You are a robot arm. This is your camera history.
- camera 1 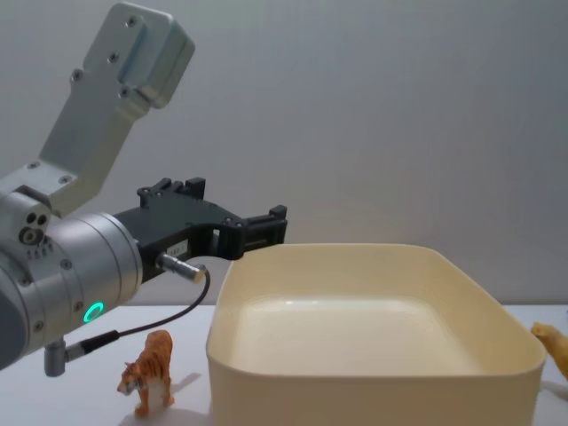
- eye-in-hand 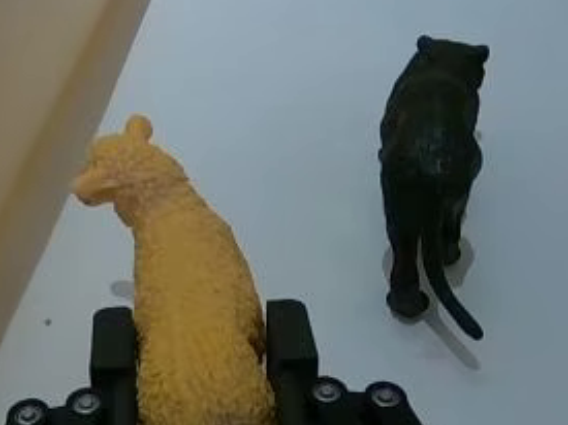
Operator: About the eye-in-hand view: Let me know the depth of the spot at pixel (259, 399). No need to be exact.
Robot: It's roughly 158 mm from the lens.
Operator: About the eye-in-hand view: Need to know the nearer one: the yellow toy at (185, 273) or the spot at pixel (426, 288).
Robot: Going with the yellow toy at (185, 273).
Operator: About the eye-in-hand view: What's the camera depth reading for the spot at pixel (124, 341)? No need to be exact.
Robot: Approximately 161 mm.
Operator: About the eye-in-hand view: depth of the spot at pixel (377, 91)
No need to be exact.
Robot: Looks like 310 mm.
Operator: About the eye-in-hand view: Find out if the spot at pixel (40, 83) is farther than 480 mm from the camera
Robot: no
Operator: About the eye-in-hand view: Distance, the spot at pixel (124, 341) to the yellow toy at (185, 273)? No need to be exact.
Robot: Roughly 19 mm in a straight line.
